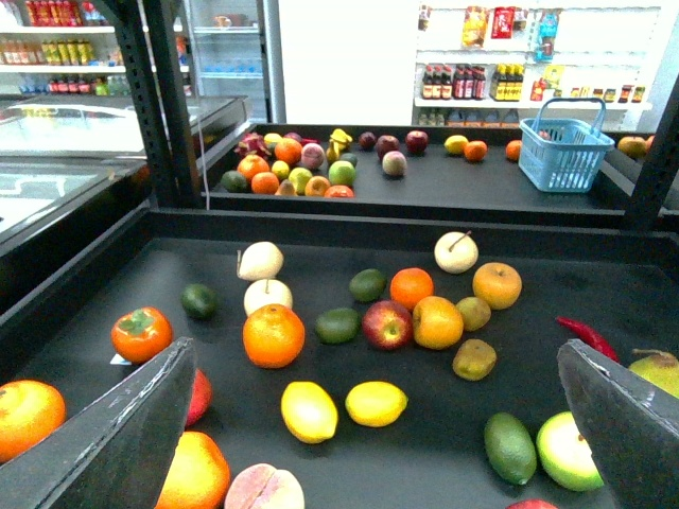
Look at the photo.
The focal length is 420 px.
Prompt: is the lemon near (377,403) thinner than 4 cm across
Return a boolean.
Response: False

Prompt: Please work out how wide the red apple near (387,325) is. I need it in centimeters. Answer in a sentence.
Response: Side to side, the width of the red apple near (387,325) is about 8.0 cm.

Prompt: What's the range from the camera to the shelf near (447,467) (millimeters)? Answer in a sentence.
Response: Along the camera's viewing axis, the shelf near (447,467) is 525 mm out.

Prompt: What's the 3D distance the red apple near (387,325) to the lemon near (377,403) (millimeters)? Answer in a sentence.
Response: Measured point to point, the red apple near (387,325) and the lemon near (377,403) are 143 mm apart.

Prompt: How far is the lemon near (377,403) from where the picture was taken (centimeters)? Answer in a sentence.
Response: The estimated depth of the lemon near (377,403) from the camera is 55.8 cm.

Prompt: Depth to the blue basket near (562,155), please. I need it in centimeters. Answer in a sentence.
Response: The range from the camera to the blue basket near (562,155) is 134.5 cm.

